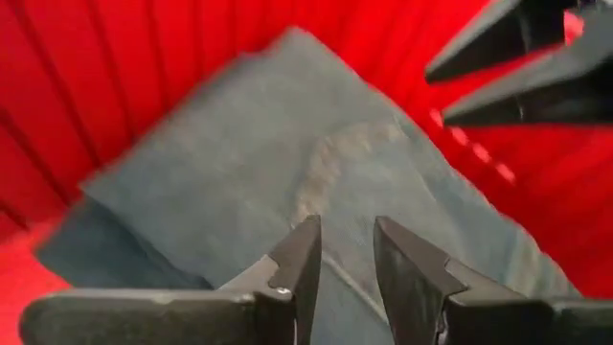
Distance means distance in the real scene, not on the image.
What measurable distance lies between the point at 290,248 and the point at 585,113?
177mm

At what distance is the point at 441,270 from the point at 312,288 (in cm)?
3.3

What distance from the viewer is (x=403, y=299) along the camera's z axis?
75mm

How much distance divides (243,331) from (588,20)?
0.663ft

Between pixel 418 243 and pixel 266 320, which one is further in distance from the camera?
pixel 418 243

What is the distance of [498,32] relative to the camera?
0.558ft

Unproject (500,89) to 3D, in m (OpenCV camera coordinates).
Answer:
(0.107, -0.048, 0.171)

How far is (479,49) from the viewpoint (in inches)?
7.05

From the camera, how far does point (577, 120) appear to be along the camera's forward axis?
0.163 meters

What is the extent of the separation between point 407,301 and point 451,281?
1.6cm

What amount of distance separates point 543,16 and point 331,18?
0.738ft

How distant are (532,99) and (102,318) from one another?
19.9 cm

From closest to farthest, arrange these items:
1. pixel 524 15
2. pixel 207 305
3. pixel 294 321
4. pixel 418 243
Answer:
pixel 207 305, pixel 294 321, pixel 418 243, pixel 524 15

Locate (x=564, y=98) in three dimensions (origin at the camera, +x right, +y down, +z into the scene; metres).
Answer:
(0.131, -0.040, 0.157)

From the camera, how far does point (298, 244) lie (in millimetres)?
80

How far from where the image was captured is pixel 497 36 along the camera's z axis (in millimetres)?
172

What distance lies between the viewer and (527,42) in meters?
0.170

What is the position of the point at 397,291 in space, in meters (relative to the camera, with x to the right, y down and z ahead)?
(0.023, 0.030, 0.079)

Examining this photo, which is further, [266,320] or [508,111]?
[508,111]

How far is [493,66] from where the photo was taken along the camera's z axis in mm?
184

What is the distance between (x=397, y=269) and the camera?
0.079 m

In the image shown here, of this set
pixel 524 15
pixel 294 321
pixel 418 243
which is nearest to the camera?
pixel 294 321

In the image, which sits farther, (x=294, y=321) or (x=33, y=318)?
(x=294, y=321)
